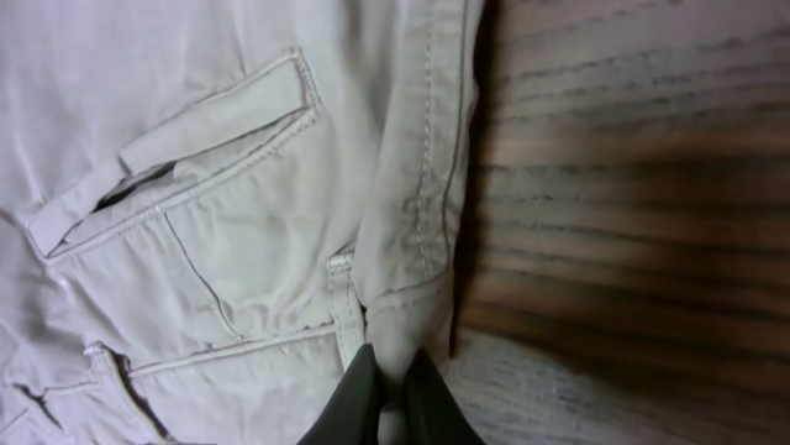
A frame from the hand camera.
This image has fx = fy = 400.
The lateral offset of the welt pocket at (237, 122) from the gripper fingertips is 0.05 metres to the left.
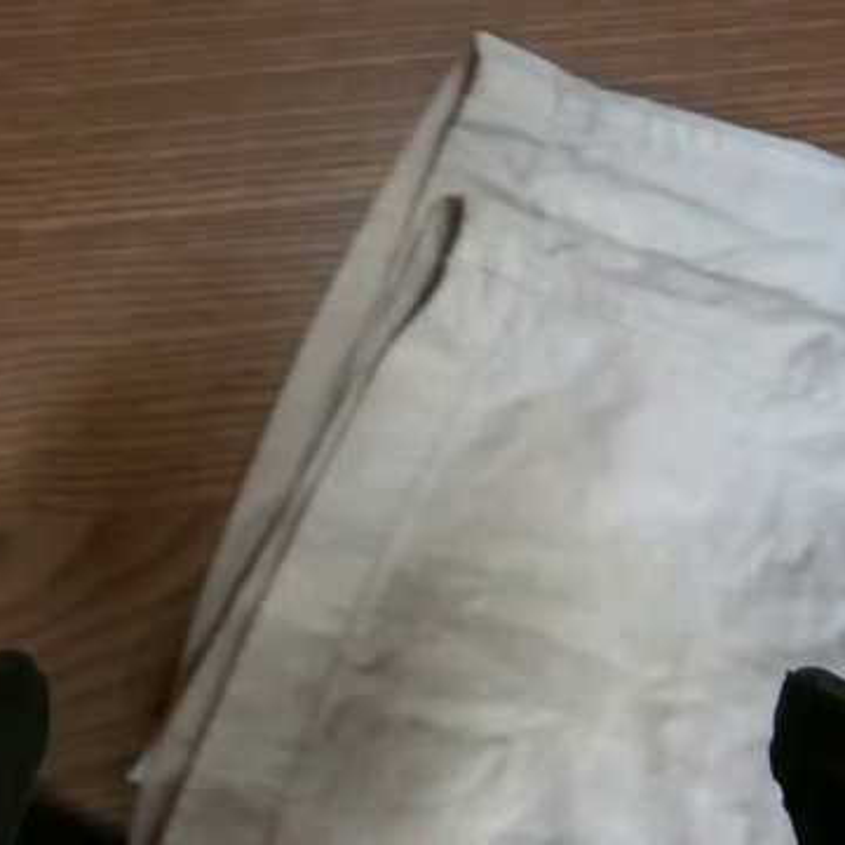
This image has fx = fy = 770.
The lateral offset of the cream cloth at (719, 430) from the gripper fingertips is 0.10 metres to the right.
